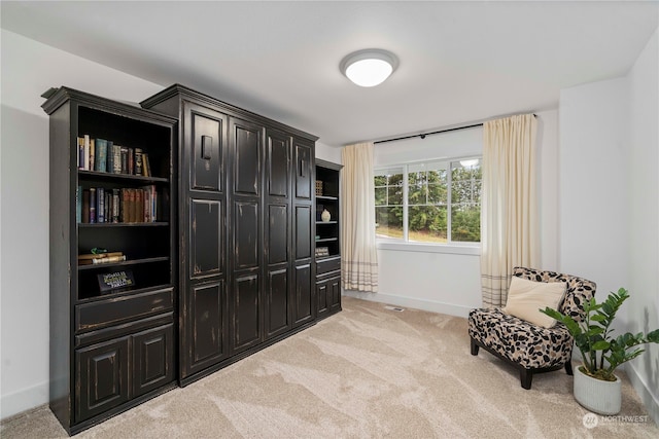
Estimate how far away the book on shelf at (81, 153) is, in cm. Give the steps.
Endpoints: (81, 136), (81, 169)
Actual span ≈ 21.3 cm
Span in the image = 169 − 136 = 33 px
Focal length ≈ 300 px
Depth = focal length × actual span / span in the image = 300 × 21.3 / 33 = 193.6 cm
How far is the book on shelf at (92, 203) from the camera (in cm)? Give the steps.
Endpoints: (92, 188), (93, 223)
Actual span ≈ 24.2 cm
Span in the image = √((93 − 92)² + (223 − 188)²) = 35 px
Depth = focal length × actual span / span in the image = 300 × 24.2 / 35 = 207.4 cm
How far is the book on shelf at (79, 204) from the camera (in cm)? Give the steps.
Endpoints: (79, 185), (78, 223)
Actual span ≈ 24.9 cm
Span in the image = √((79 − 78)² + (223 − 185)²) = 38 px
Depth = focal length × actual span / span in the image = 300 × 24.9 / 38 = 196.6 cm
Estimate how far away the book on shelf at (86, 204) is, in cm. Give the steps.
Endpoints: (85, 189), (85, 223)
Actual span ≈ 23.6 cm
Span in the image = 223 − 189 = 34 px
Depth = focal length × actual span / span in the image = 300 × 23.6 / 34 = 208.2 cm
